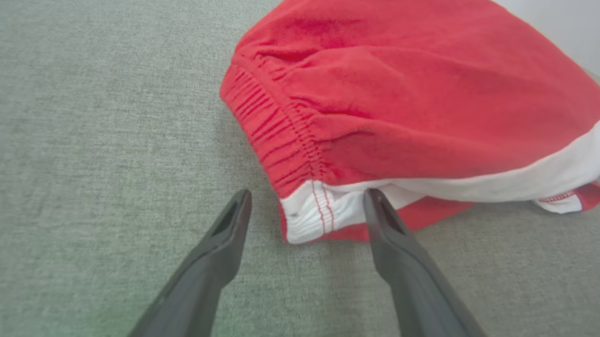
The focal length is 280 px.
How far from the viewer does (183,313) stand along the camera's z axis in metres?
0.06

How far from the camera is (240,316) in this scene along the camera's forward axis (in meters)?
0.10

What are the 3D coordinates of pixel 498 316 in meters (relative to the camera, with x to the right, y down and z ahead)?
(0.092, 0.068, 0.119)

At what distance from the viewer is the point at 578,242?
15.5 centimetres

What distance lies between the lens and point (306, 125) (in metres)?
0.10

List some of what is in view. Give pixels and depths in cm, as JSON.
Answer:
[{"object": "garment", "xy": [425, 86], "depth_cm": 13.2}]

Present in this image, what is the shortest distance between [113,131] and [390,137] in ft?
0.40

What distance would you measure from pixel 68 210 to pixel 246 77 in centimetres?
8.4

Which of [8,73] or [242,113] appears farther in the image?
[8,73]

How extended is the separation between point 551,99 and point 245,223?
173mm

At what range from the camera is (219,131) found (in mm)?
143

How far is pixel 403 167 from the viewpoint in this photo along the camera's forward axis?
0.11 m

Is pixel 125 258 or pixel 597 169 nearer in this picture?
pixel 125 258

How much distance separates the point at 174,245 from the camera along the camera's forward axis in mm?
105

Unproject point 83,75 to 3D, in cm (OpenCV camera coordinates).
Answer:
(-11.1, -4.8, 14.5)

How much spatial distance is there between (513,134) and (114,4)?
0.27 m

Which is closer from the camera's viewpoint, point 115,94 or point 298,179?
point 298,179

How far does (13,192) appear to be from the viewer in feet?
0.33
